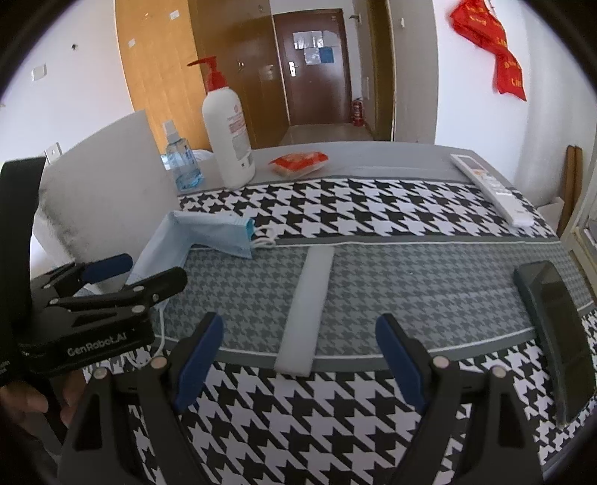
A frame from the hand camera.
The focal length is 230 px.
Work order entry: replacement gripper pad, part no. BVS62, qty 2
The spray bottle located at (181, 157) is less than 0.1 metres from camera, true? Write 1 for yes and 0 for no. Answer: 0
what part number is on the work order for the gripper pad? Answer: The part number is BVS62.
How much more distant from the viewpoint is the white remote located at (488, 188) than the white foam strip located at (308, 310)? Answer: 0.067 metres
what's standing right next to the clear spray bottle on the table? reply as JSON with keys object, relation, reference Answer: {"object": "white bottle with red pump", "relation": "next to", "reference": "clear spray bottle"}
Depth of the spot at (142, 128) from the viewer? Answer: 0.195 metres
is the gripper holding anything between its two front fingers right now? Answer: no, nothing gripped
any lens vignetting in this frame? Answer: Yes, the corners of the frame are dark.
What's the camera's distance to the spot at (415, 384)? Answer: 0.063 metres
